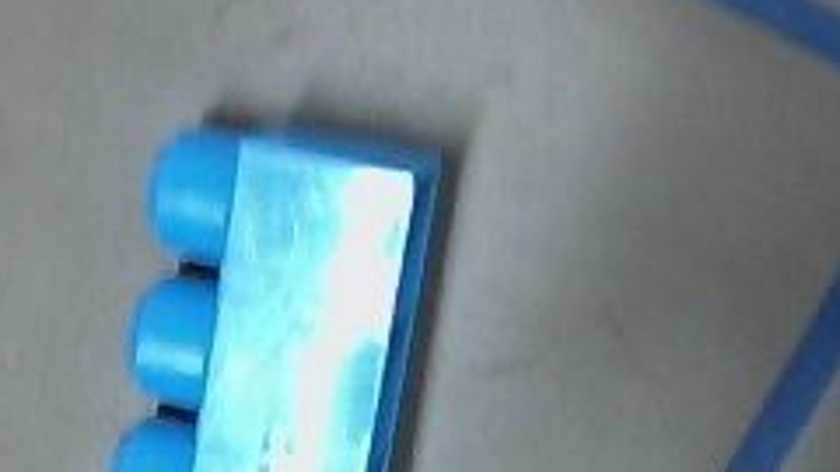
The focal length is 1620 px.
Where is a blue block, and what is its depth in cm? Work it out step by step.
Pixel: (278, 340)
Edge pixels: (132, 344), (405, 387)
Size in pixels = sqrt((405 - 132)**2 + (387 - 344)**2) = 276 px
True size ~ 5.7 cm
Depth = focal length * true size / size in pixels = 1620 * 5.7 / 276 = 33.5 cm
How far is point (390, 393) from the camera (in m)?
0.329
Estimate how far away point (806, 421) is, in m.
0.337
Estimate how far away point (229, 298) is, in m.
0.319
